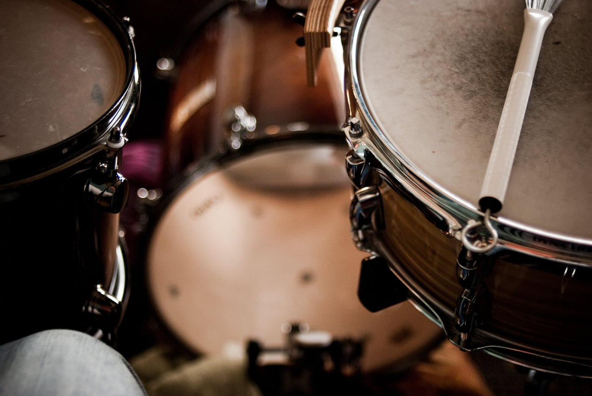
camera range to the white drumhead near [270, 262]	43.0 in
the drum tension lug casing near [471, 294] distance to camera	24.6 in
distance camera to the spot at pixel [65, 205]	24.2 in
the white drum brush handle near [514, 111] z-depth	24.2 in
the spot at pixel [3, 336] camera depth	25.5 in
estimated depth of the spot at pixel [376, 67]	26.6 in
